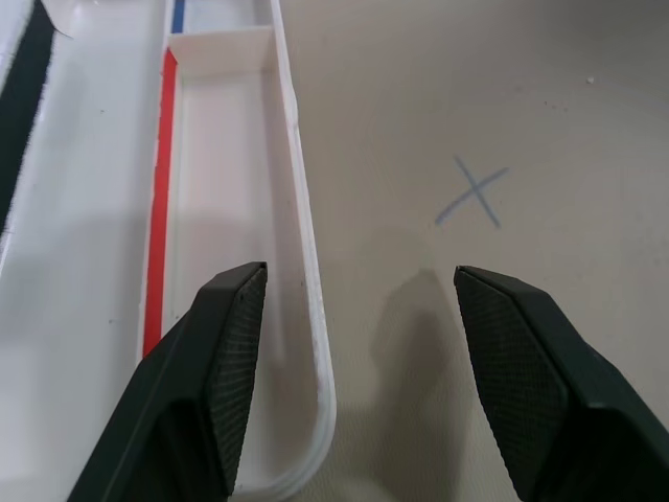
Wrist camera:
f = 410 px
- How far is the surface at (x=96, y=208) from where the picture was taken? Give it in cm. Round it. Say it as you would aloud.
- Twelve centimetres
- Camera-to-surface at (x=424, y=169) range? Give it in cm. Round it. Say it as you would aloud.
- Thirteen centimetres
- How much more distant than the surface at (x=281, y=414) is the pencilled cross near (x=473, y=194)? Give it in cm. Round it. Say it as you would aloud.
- Three centimetres
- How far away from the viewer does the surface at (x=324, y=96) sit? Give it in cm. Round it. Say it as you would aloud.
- Fourteen centimetres
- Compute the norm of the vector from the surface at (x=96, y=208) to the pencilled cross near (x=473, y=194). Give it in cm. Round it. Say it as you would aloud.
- Eleven centimetres
